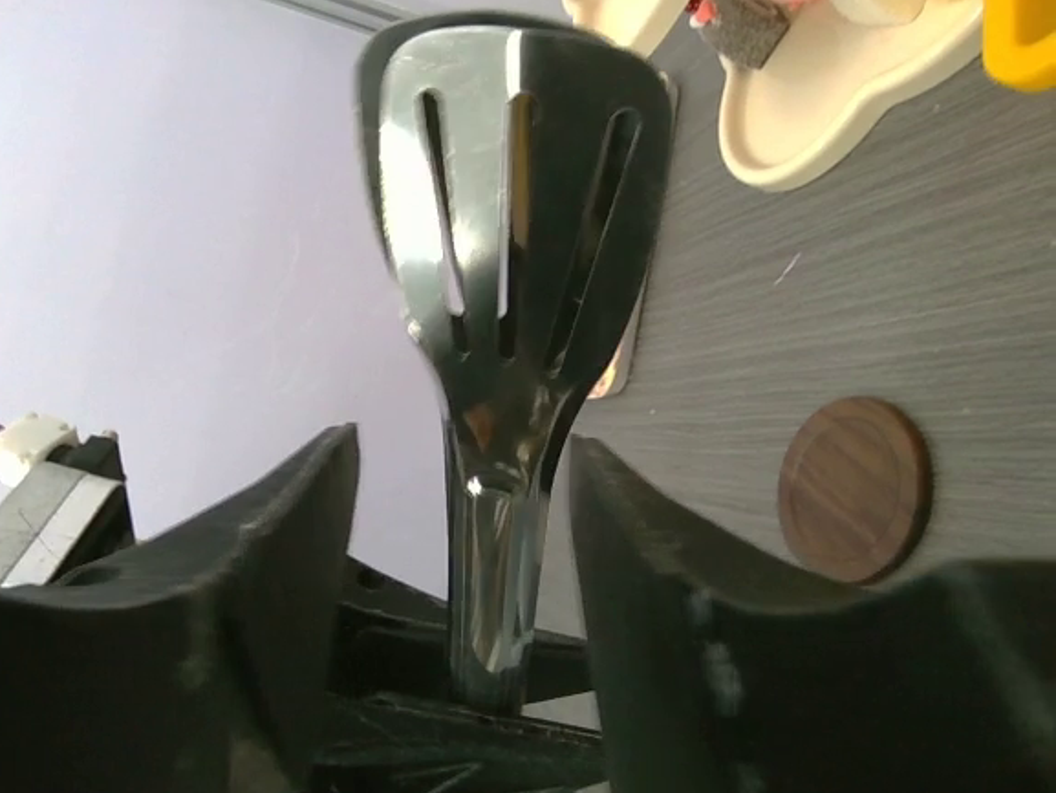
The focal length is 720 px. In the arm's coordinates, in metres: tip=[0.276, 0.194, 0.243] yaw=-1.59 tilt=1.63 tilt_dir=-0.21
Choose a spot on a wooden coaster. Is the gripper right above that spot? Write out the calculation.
Wooden coaster: at (855, 477)
Going straight down, the gripper lands: right of the image
Offset right in the image ≈ -0.074 m
Offset up in the image ≈ 0.122 m
Image right, in the arm's axes = (cos(yaw), sin(yaw)) = (cos(-1.59), sin(-1.59)) = (-0.019, -1.000)
Image up, in the arm's axes = (-sin(yaw), cos(yaw)) = (1.000, -0.019)
Move = offset right × image right + offset up × image up = -0.074 × (-0.019, -1.000) + 0.122 × (1.000, -0.019) = (0.123, 0.072) m
New position = tip + move = (0.276, 0.194) + (0.123, 0.072) = (0.399, 0.266) m
Distance to move = √(0.123² + 0.072²) = 0.143 m
Lined up (within 0.02 m)? 0.143 ≥ 0.02, so no
